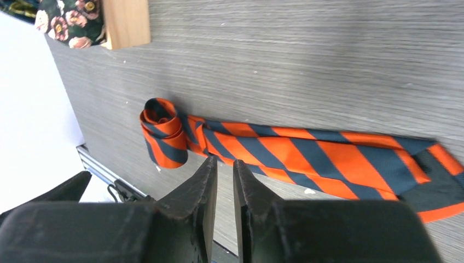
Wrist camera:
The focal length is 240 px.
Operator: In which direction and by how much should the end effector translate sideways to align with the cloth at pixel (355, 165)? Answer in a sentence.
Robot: Taken left-right from the claw, the cloth at pixel (355, 165) is located 103 mm right.
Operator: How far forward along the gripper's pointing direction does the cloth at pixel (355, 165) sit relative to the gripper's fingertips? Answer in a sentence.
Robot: The cloth at pixel (355, 165) lies ahead of the gripper tips, along the gripper axis, by 18 mm.
